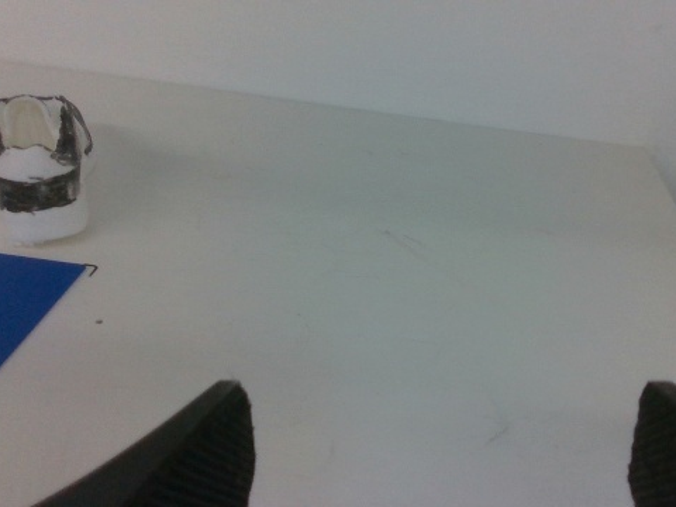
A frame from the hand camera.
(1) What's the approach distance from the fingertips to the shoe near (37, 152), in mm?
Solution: 259 mm
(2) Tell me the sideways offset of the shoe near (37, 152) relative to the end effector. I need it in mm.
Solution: Left by 221 mm
